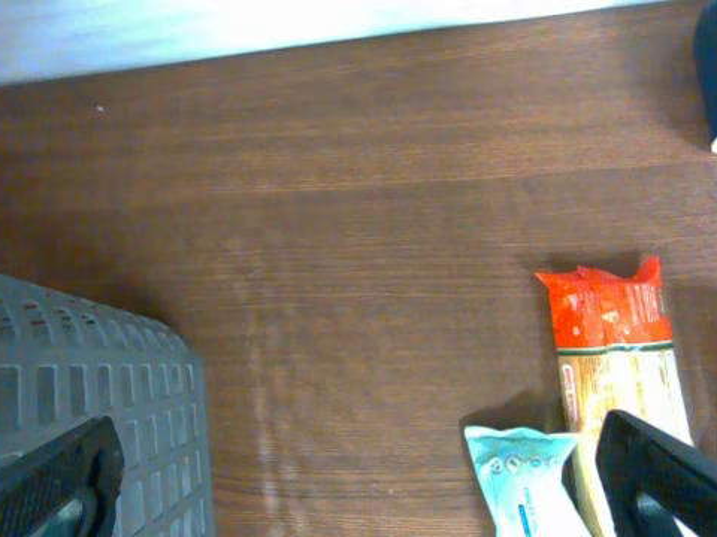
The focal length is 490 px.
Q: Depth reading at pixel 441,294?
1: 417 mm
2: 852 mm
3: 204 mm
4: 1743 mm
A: 1: 417 mm
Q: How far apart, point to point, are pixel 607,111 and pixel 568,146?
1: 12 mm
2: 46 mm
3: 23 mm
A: 2: 46 mm
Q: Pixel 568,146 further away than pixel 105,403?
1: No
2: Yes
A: 2: Yes
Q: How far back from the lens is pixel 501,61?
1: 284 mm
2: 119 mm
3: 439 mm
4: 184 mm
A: 3: 439 mm
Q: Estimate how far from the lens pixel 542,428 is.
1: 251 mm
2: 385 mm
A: 2: 385 mm
